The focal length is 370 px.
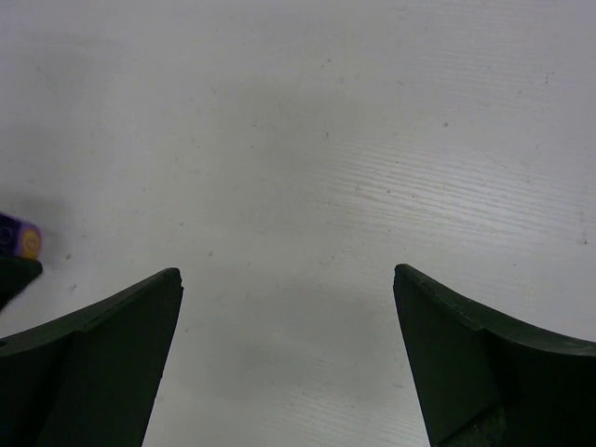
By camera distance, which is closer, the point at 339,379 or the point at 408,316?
the point at 408,316

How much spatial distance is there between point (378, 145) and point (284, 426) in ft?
0.731

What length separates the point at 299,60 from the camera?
0.289 metres

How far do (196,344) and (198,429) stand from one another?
67 millimetres

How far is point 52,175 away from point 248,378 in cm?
24.3

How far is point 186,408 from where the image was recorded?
288 millimetres

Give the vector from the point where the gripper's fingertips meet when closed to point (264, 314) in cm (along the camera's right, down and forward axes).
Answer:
(-2.2, 4.8, 13.3)

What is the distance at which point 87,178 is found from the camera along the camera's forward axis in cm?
31.4

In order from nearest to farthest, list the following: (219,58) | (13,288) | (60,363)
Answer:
(60,363) < (13,288) < (219,58)

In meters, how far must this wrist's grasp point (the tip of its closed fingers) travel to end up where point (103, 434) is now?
0.080

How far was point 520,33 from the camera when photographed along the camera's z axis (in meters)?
0.263

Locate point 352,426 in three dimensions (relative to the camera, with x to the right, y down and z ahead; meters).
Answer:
(0.038, 0.146, 0.267)

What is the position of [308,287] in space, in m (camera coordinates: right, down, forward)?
(0.007, 0.046, 0.278)

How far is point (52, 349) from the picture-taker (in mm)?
72

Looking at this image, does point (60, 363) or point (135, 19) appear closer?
point (60, 363)

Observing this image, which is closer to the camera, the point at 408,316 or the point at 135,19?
the point at 408,316

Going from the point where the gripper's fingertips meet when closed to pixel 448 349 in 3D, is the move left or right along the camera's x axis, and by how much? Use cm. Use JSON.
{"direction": "right", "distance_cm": 4.4}

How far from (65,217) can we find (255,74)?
0.204m

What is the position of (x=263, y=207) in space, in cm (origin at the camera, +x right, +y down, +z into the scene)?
(-2.9, -1.5, 28.7)

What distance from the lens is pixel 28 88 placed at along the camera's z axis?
329 mm

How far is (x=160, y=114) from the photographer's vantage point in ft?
1.004

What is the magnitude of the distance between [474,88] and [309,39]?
0.130 m

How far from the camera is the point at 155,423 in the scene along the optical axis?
292mm

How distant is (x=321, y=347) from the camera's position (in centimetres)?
27.4

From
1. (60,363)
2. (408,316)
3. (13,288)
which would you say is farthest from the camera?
(13,288)

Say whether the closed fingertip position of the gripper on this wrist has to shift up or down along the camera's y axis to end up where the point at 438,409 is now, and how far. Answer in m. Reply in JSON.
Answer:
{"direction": "down", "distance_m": 0.033}

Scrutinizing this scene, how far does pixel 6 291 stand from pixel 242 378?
178 mm
